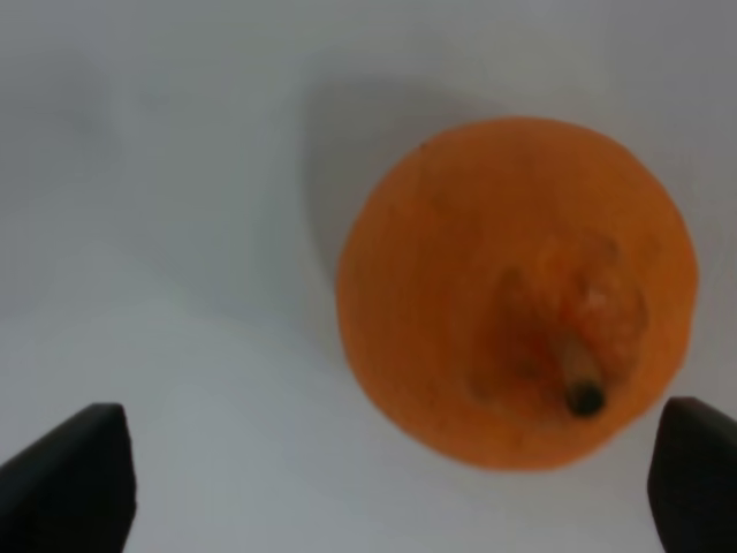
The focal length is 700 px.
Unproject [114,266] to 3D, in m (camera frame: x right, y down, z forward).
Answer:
(-0.070, -0.004, 0.188)

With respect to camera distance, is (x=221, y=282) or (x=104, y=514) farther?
(x=221, y=282)

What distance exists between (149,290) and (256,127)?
52 millimetres

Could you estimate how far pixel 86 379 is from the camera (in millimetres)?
189

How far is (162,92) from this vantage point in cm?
18.7

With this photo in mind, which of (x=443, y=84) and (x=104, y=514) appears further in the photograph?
(x=443, y=84)

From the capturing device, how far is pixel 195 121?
18.7 centimetres

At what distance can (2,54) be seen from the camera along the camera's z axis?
7.53 inches

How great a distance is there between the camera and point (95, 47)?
189 millimetres

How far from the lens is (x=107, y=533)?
10.3 cm

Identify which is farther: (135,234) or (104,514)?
(135,234)

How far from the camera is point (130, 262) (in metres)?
0.188

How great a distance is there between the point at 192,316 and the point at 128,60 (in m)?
0.070

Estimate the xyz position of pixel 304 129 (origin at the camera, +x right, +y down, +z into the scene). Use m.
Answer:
(-0.019, -0.040, 0.185)

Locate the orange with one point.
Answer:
(507, 288)

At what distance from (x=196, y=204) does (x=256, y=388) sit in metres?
0.052

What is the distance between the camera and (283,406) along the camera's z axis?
18.4 centimetres

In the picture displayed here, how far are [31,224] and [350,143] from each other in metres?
0.089
